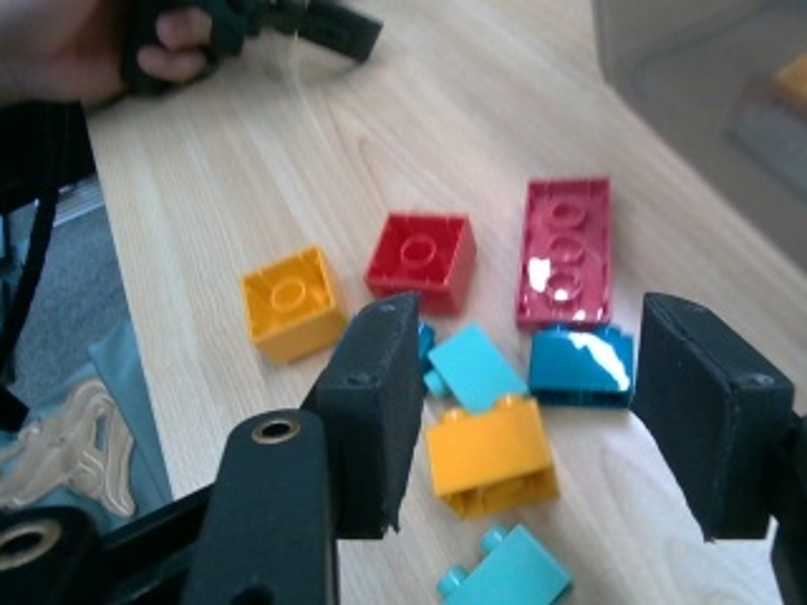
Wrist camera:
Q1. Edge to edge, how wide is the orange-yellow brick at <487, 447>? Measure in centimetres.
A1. approx. 3.0 centimetres

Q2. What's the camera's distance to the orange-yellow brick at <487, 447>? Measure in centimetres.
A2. approx. 14.4 centimetres

